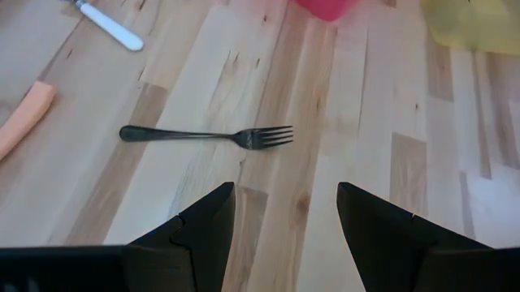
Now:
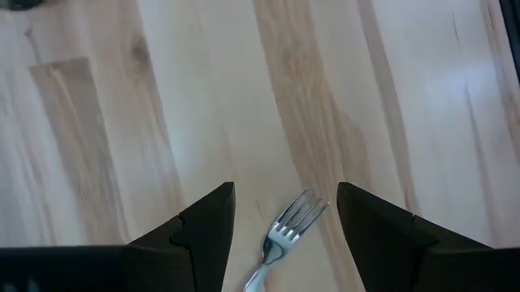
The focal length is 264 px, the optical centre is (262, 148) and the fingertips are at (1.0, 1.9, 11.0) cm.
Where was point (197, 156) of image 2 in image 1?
out of view
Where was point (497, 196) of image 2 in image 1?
out of view
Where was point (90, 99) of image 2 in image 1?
[257, 224]
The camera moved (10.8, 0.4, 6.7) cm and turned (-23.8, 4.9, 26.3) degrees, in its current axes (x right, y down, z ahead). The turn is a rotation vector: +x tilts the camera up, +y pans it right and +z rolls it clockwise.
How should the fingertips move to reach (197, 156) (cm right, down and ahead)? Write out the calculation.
Match in image 1: out of view, so can't triangulate
Depth by eye ≈ 20.2 cm
Right of the camera = (x − centre x) × depth ÷ focal length = (197 − 262) × 20.2 ÷ 264 = -5.0 cm
Down from the camera = (y − centre y) × depth ÷ focal length = (156 − 148) × 20.2 ÷ 264 = 0.6 cm
Offset = (right, down, depth) − fingertips = (-5.0, 0.6, 20.2) − (1.0, 1.9, 11.0) = (-6.0, -1.3, 9.2) cm
Between the fingers? no
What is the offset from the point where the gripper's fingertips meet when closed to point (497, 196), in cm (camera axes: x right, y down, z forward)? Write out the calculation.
Match in image 1: out of view, so can't triangulate
Depth by eye ≈ 23.9 cm
Right of the camera ≈ 21.5 cm
Down from the camera ≈ 4.4 cm
Offset = (right, down, depth) − fingertips = (21.5, 4.4, 23.9) − (1.0, 1.9, 11.0) = (20.5, 2.5, 12.9) cm
Between the fingers? no
